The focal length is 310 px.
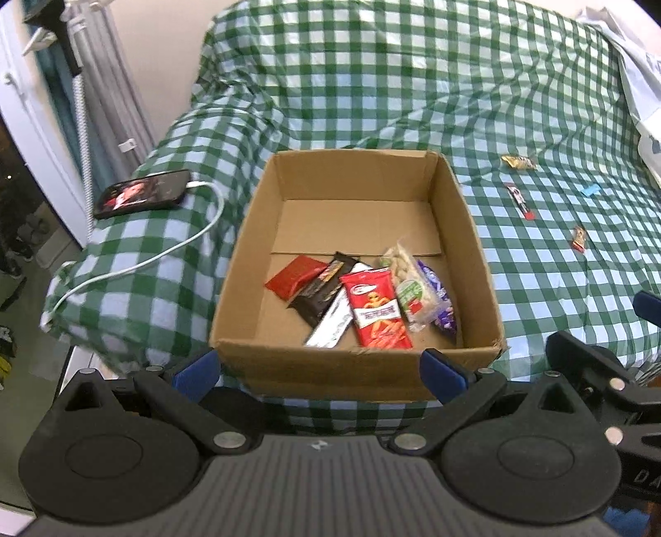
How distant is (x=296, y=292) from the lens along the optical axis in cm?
40.7

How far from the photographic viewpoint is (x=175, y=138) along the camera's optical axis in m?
0.496

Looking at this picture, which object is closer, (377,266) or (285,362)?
(285,362)

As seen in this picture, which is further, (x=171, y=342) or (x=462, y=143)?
(x=462, y=143)

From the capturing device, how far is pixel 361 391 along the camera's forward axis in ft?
1.051

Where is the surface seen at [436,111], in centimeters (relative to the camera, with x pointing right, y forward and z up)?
(26.4, 59.7, 38.0)

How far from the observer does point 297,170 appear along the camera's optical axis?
0.493m

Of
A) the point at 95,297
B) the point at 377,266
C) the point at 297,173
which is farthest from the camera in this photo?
the point at 297,173

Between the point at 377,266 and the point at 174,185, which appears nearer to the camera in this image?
the point at 174,185

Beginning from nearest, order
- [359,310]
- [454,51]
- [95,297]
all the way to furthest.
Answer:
[95,297], [359,310], [454,51]

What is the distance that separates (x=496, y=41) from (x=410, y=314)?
0.729 m

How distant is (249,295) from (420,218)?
12.00 inches

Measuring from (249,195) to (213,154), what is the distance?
0.398ft

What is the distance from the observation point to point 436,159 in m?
0.443

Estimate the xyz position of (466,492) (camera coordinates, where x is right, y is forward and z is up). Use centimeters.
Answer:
(2.6, 4.0, -3.9)

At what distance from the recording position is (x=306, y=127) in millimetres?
690

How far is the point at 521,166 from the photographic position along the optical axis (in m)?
0.584

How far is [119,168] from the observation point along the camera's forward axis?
28.51 inches

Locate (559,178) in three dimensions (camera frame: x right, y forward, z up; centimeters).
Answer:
(59.7, 57.2, 24.7)

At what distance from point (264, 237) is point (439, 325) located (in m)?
0.267

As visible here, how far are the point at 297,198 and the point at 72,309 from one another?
0.406m

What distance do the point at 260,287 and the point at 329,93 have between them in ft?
1.708

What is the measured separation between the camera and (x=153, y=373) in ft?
0.301
